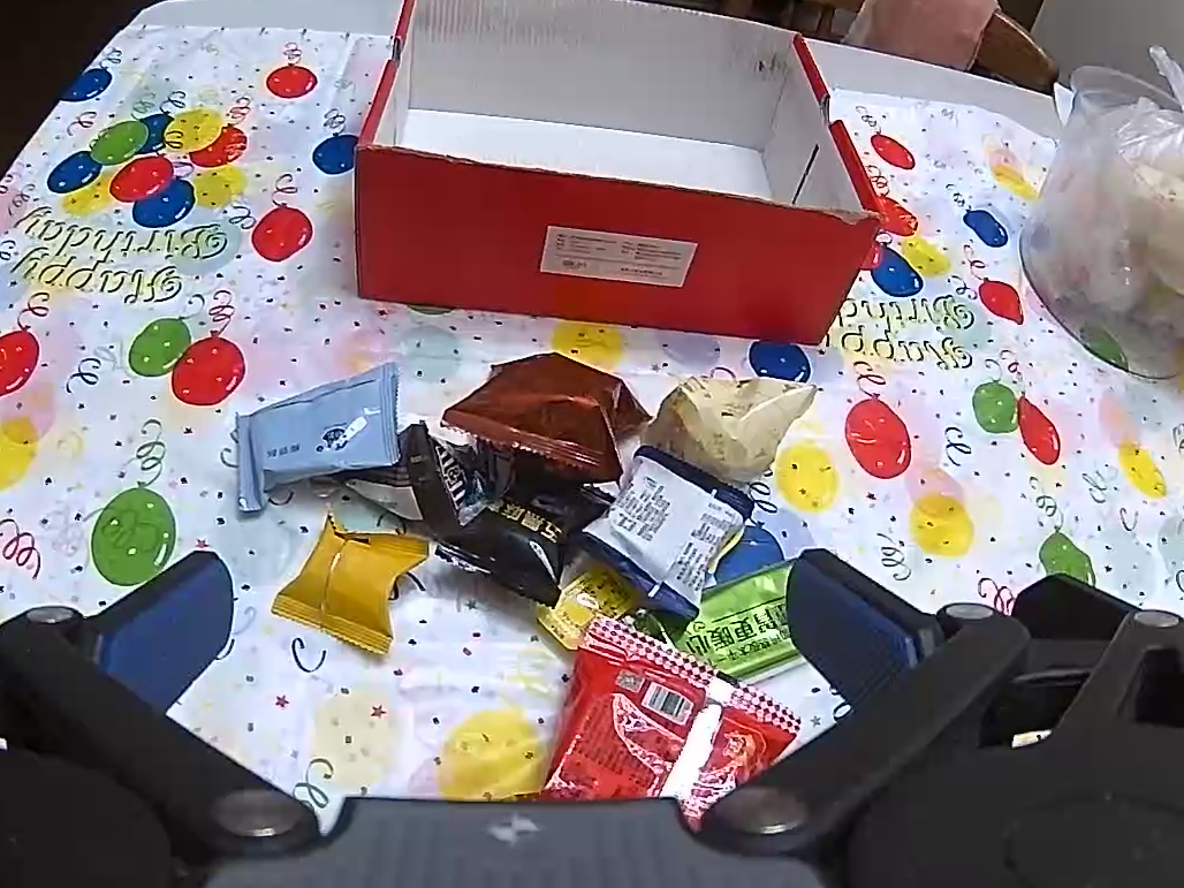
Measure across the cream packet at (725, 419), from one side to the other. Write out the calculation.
Physical size ≈ 4.9 cm
Edges: (702, 469), (745, 379)
Apparent size = √((745 − 702)² + (469 − 379)²) = 100 px
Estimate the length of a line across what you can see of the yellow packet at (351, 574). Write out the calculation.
Physical size ≈ 5.0 cm
Edges: (327, 635), (368, 533)
Apparent size = √((368 − 327)² + (635 − 533)²) = 110 px
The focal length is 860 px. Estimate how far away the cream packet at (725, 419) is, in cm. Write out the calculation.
Depth = focal length × physical size / apparent size = 860 × 4.9 / 100 = 42.1 cm
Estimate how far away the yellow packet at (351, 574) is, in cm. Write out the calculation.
Depth = focal length × physical size / apparent size = 860 × 5.0 / 110 = 39.1 cm
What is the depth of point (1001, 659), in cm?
8.1
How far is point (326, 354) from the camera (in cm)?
46.4
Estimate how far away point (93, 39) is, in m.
2.020
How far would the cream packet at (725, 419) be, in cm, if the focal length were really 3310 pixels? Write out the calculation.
Depth = focal length × physical size / apparent size = 3310 × 4.9 / 100 = 162.2 cm
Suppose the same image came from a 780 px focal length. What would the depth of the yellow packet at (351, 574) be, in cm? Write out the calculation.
Depth = focal length × physical size / apparent size = 780 × 5.0 / 110 = 35.5 cm
